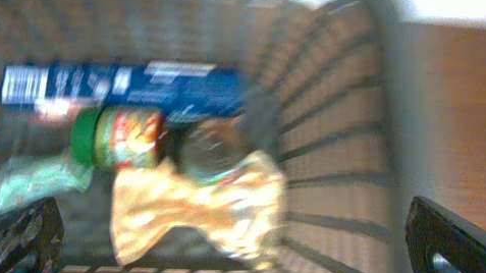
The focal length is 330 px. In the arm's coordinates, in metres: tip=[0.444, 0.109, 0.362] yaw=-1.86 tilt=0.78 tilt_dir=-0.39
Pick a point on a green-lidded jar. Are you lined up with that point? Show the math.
Green-lidded jar: at (115, 131)
Going straight down, the gripper lands at: (210, 212)
Offset right in the picture ≈ -0.101 m
Offset up in the picture ≈ 0.077 m
Picture right, in the arm's axes = (cos(yaw), sin(yaw)) = (cos(-1.86), sin(-1.86)) = (-0.285, -0.958)
Picture up, in the arm's axes = (-sin(yaw), cos(yaw)) = (0.958, -0.285)
Move = offset right * picture right + offset up * picture up = -0.101 * (-0.285, -0.958) + 0.077 * (0.958, -0.285) = (0.103, 0.075) m
Goal = tip + move = (0.444, 0.109) + (0.103, 0.075) = (0.547, 0.184) m
Length of the move = sqrt(0.103^2 + 0.075^2) = 0.127 m
Lined up (within 0.02 m)? 0.127 >= 0.02, so no
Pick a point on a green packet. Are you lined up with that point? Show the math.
Green packet: at (34, 177)
Going straight down, the gripper lands at: (210, 212)
Offset right in the picture ≈ -0.193 m
Offset up in the picture ≈ 0.033 m
Picture right, in the arm's axes = (cos(yaw), sin(yaw)) = (cos(-1.86), sin(-1.86)) = (-0.285, -0.958)
Picture up, in the arm's axes = (-sin(yaw), cos(yaw)) = (0.958, -0.285)
Move = offset right * picture right + offset up * picture up = -0.193 * (-0.285, -0.958) + 0.033 * (0.958, -0.285) = (0.087, 0.175) m
Goal = tip + move = (0.444, 0.109) + (0.087, 0.175) = (0.531, 0.284) m
Length of the move = sqrt(0.087^2 + 0.175^2) = 0.195 m
Lined up (within 0.02 m)? 0.195 >= 0.02, so no
